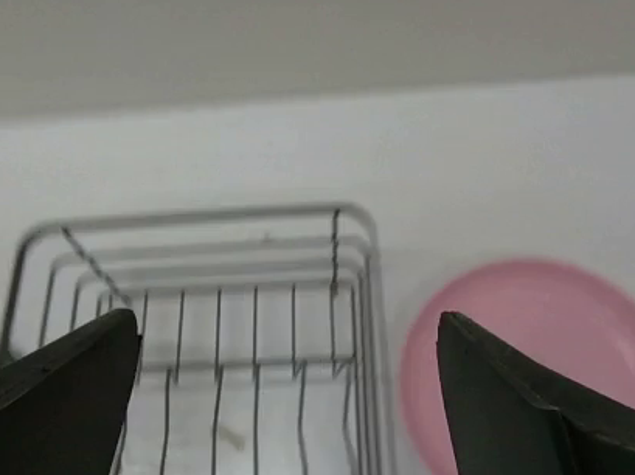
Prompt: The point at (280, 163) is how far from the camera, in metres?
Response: ~0.555 metres.

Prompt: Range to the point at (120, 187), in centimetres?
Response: ~56.0 centimetres.

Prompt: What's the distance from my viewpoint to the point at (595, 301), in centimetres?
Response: ~46.3 centimetres.

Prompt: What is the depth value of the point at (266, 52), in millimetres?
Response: ~525 millimetres.

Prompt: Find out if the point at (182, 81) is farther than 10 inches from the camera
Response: Yes.

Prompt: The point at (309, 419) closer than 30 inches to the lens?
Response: Yes.

